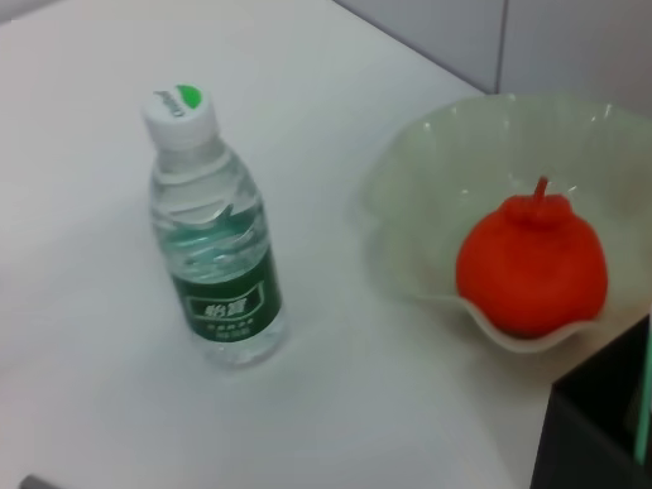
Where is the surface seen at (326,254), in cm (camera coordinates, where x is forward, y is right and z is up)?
(52.1, 0.0, -0.7)

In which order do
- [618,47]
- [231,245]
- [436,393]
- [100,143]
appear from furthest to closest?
[100,143], [618,47], [436,393], [231,245]

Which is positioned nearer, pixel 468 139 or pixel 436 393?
pixel 436 393

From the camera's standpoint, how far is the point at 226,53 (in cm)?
69.6

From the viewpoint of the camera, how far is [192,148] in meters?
0.36

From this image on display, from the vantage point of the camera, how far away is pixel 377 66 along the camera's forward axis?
667mm

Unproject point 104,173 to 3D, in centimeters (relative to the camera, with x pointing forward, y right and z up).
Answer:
(59.6, -17.0, 5.5)

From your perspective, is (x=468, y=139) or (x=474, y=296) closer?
(x=474, y=296)

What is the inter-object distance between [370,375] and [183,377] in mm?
113

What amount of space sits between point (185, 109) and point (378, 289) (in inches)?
7.86

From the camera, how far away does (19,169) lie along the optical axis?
23.84 inches

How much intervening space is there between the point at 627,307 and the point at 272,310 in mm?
213

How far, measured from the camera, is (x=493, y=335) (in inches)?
16.00

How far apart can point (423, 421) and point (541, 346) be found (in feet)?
0.26

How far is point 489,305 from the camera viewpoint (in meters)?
0.44

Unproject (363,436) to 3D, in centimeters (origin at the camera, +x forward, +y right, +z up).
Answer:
(42.7, 2.1, -10.7)

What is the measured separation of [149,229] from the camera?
0.55m

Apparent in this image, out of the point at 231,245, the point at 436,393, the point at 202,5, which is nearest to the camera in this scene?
the point at 231,245

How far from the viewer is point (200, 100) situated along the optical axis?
35.2cm

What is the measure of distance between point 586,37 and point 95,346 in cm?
37.9

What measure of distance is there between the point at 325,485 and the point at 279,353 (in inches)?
3.59

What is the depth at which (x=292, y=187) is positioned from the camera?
0.57 metres

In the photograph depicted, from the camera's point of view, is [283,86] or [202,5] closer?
[283,86]
